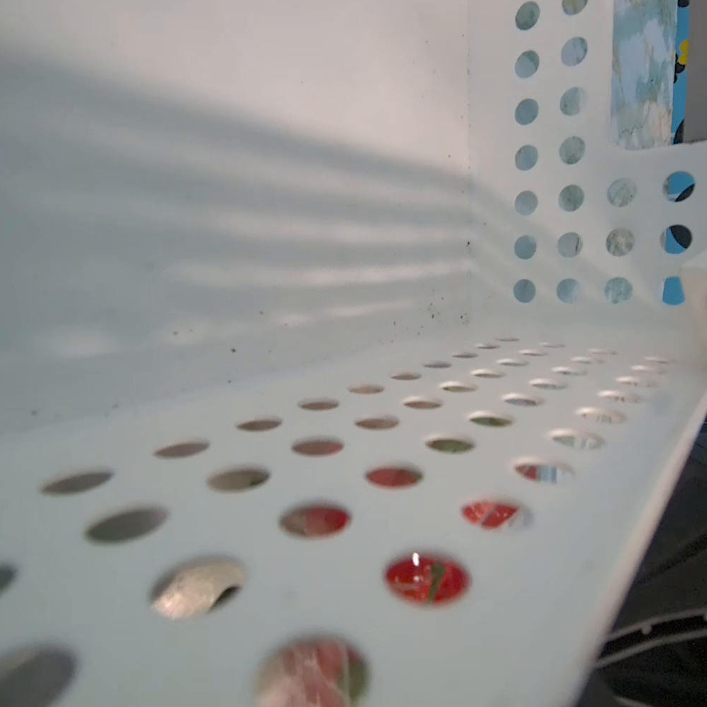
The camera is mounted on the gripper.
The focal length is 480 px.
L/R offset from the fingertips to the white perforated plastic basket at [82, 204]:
left: 6 centimetres
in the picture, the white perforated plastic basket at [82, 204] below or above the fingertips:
above
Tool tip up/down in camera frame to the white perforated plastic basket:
up
